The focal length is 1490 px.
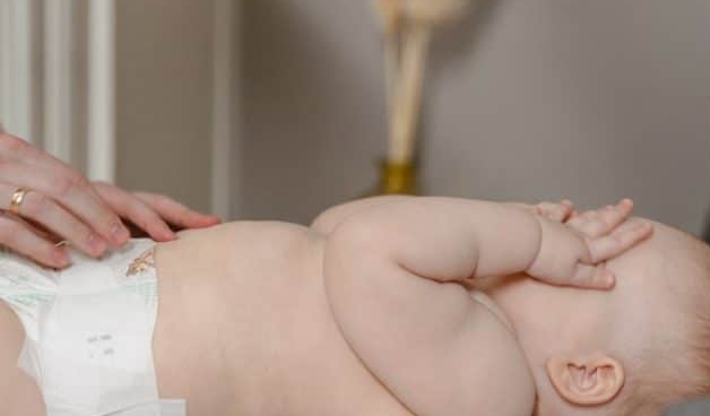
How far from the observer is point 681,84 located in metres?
3.70

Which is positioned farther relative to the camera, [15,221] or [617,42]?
[617,42]

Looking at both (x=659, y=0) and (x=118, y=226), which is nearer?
(x=118, y=226)

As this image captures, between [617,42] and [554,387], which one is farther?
[617,42]

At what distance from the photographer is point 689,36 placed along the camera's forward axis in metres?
3.68

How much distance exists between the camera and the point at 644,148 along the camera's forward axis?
3.73 m

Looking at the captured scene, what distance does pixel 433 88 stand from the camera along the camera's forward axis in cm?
377

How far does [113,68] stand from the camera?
3.00 m

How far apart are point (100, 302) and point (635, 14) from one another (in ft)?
8.63

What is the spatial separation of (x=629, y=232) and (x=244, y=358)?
0.37 metres

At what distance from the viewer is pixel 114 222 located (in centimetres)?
129

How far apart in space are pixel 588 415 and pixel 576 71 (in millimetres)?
2452

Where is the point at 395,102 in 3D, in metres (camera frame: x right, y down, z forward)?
(0.10, -0.26, 3.69)

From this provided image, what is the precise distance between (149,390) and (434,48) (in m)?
2.59

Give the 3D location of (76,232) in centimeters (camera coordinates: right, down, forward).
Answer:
(-24, 2, 127)

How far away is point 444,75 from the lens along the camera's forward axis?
376 cm

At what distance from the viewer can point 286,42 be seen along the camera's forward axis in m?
3.86

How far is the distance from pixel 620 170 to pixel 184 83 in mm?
1108

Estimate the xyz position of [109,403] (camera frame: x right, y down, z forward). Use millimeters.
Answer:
(-207, 164, 1251)

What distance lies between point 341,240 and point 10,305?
29 cm

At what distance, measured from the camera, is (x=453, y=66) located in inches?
148
